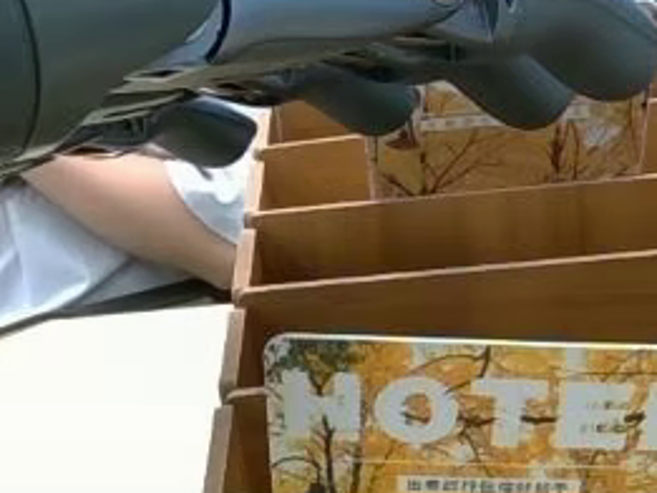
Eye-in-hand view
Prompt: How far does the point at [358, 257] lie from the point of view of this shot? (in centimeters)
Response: 21.2 cm

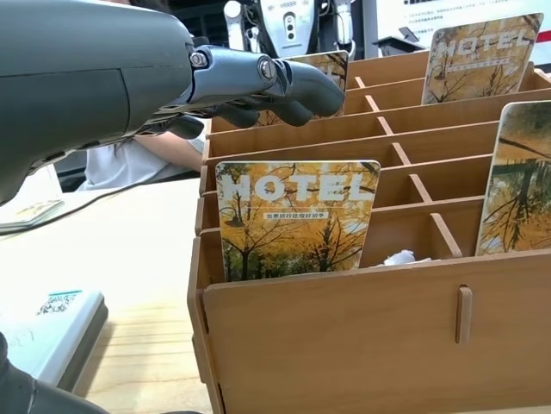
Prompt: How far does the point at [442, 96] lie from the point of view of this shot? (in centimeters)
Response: 21.2 cm

